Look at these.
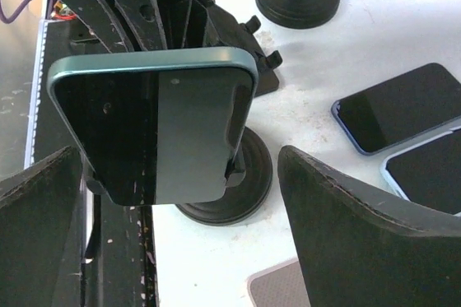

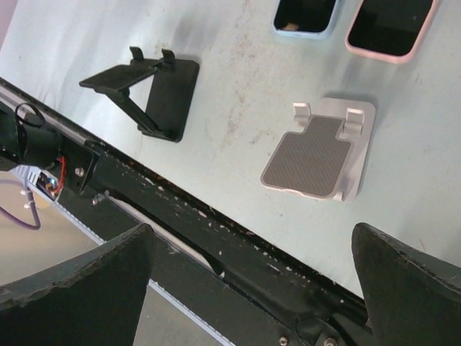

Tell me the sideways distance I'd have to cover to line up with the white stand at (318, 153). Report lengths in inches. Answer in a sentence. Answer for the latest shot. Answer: The left-right offset of the white stand at (318, 153) with respect to the end effector is 2.2 inches right.
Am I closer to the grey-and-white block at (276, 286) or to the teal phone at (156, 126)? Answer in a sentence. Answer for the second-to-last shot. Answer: If you compare the grey-and-white block at (276, 286) and the teal phone at (156, 126), the one nearest the gripper jaws is the teal phone.
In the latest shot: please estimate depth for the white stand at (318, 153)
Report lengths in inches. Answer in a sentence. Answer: From where the picture was taken, the white stand at (318, 153) is about 11.4 inches away.
